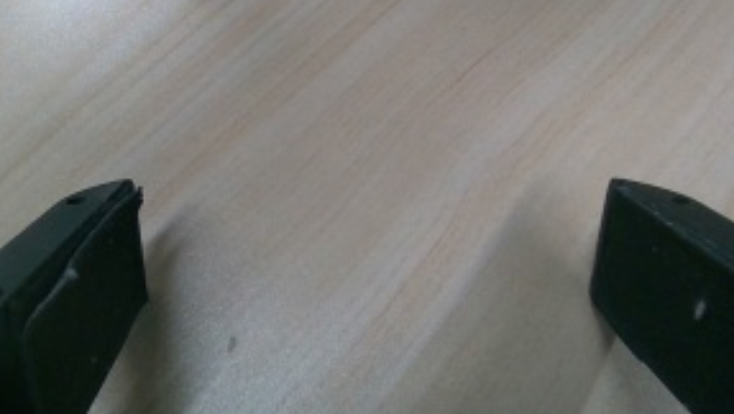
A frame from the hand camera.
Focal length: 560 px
Q1. Could you estimate how far the point at (341,83) is from the camera? Measure in centimetres.
A1. It's about 12.4 cm away.

Q2. How do the point at (569,394) and the point at (625,98) compare, which is closer to the camera?
A2. The nearer one is the point at (569,394).

Q3. Not the pixel distance, the real one: how far is the point at (303,95) from the point at (57,267)? Measure in centimetres.
A3. They're about 6.9 cm apart.

Q4. How far from the camera would you say the point at (681,111) is? Measure in centimetres.
A4. Approximately 12.9 cm.

Q5. Out of the point at (420,185) and the point at (57,267), which one is the farther away?
A5. Probably the point at (420,185).

Q6. Distance from camera to the point at (303,95): does it exceed 8.5 cm?
A6. yes

